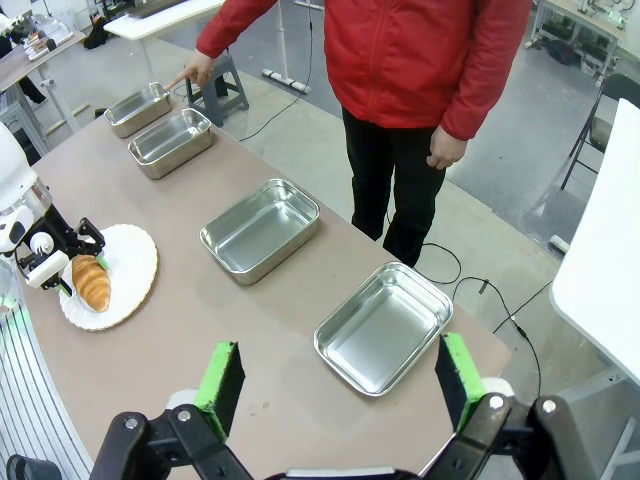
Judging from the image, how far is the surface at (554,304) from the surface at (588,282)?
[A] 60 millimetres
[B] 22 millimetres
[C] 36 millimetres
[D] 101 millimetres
D
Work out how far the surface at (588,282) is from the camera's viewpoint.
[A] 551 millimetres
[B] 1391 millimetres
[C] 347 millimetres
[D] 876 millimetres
A
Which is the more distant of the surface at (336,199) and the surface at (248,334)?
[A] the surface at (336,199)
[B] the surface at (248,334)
A
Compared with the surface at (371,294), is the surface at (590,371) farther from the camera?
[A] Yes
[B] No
A
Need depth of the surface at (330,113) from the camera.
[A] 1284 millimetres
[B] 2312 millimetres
B
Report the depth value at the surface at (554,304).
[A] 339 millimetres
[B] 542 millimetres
B
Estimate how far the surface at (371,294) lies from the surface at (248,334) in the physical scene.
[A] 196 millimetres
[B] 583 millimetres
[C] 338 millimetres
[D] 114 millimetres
A
